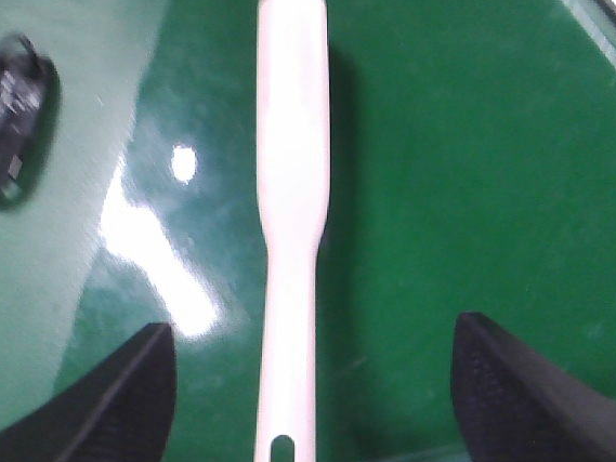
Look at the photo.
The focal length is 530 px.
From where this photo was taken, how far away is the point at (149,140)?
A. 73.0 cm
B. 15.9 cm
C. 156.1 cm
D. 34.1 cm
D.
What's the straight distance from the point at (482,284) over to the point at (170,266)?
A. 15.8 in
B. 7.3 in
B.
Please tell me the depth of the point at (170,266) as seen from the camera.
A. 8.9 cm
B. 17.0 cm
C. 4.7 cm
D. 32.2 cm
D.
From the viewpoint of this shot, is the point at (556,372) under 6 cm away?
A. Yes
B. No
B.
